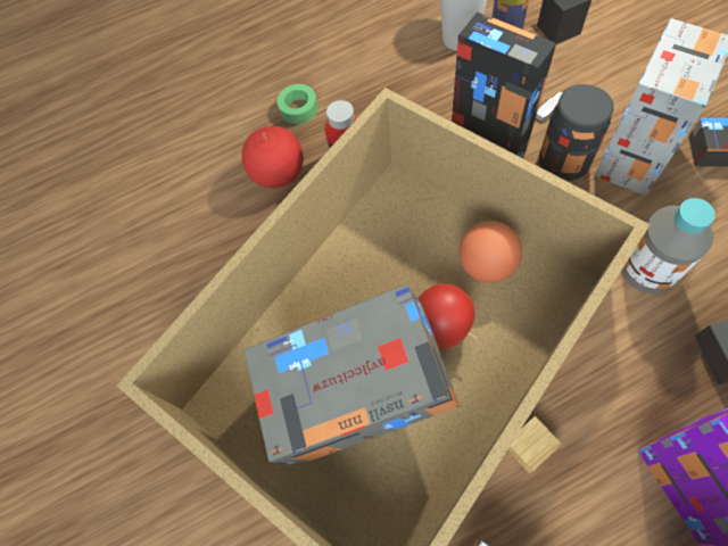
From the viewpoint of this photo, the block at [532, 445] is 54.6 cm away.
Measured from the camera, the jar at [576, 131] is 60.6 cm away.
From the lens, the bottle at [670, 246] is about 54.4 cm away.
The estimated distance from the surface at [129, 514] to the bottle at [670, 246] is 58.9 cm.
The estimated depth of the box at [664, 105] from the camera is 55.3 cm.
